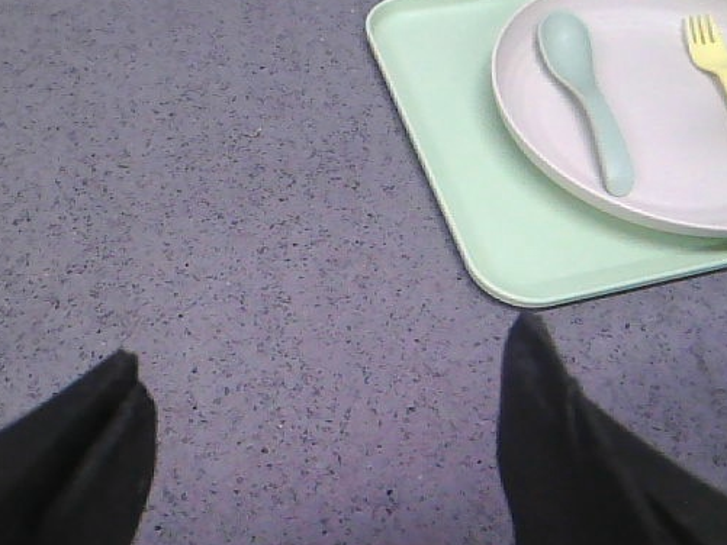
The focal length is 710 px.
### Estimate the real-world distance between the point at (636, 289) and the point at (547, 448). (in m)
0.321m.

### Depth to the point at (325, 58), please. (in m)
0.488m.

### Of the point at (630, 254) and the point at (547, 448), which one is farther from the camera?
The point at (630, 254).

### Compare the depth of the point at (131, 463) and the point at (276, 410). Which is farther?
The point at (276, 410).

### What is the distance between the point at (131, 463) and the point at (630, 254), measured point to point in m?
0.355m.

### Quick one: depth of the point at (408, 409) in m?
0.347m.

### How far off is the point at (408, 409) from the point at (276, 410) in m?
0.064m.

